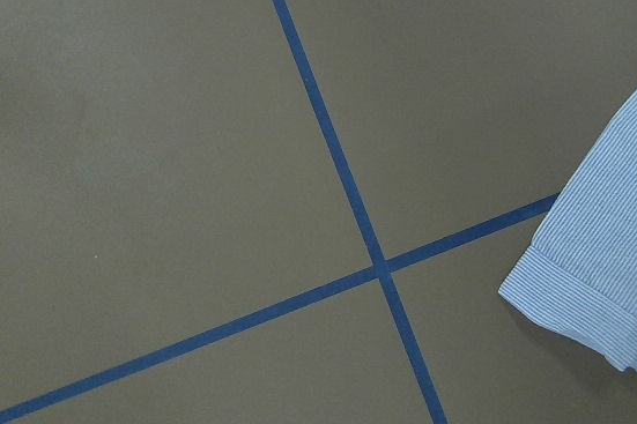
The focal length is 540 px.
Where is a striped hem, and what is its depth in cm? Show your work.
Pixel: (548, 296)
Opposite edges: (571, 338), (602, 293)
Size in the image = sqrt((602 - 571)^2 + (338 - 293)^2) = 55 px
Real size ≈ 3.8 cm
Distance from the camera = focal length * real size / size in the image = 540 * 3.8 / 55 = 37.3 cm
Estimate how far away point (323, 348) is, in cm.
41.3
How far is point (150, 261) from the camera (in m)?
0.44
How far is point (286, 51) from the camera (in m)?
0.45
